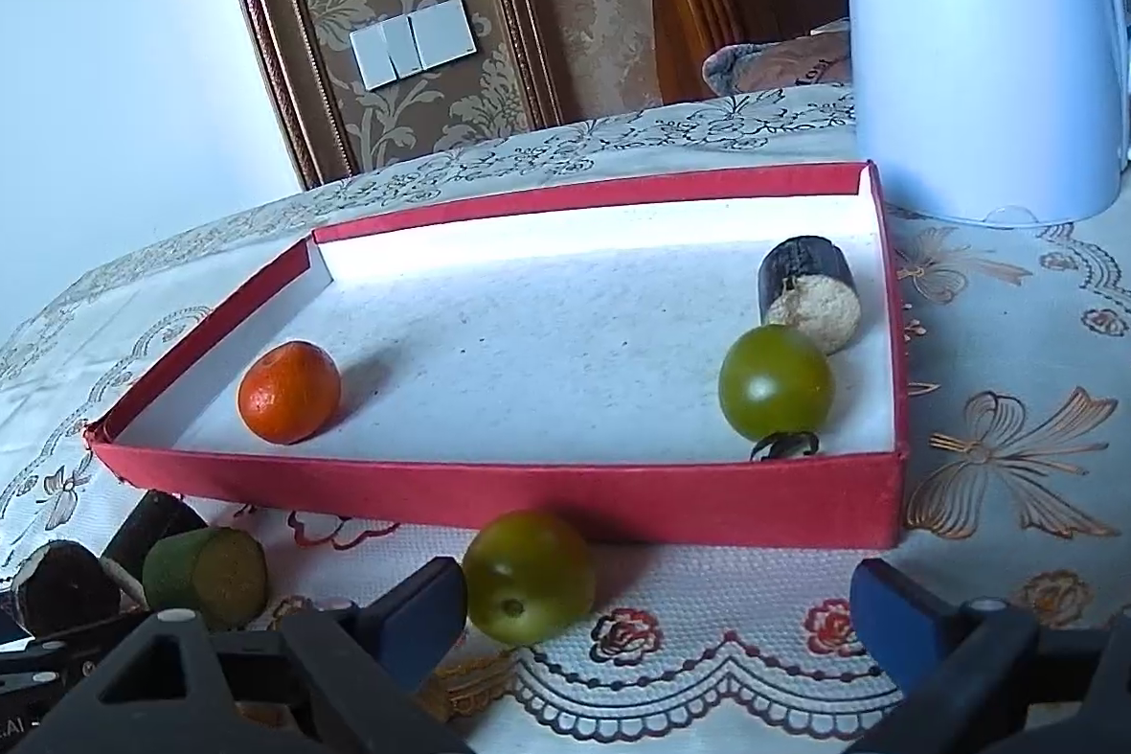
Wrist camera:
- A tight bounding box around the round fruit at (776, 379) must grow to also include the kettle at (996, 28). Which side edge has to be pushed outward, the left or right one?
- right
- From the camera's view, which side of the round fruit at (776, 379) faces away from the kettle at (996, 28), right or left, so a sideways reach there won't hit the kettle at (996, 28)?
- left
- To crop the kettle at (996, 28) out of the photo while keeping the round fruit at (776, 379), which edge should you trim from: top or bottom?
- top
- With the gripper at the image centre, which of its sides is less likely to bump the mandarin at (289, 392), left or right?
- right
